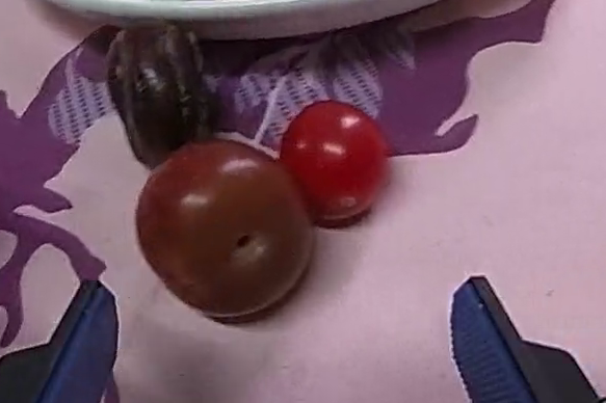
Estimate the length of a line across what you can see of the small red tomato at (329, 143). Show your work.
True size ≈ 2.9 cm
Endpoints: (308, 107), (368, 209)
Apparent size = √((368 − 308)² + (209 − 107)²) = 118 px
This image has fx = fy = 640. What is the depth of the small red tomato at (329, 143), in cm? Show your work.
Depth = focal length × true size / apparent size = 640 × 2.9 / 118 = 15.7 cm
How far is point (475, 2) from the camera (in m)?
0.21
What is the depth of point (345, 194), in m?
0.15
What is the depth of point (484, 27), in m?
0.20
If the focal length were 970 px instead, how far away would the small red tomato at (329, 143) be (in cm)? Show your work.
Depth = focal length × true size / apparent size = 970 × 2.9 / 118 = 23.8 cm
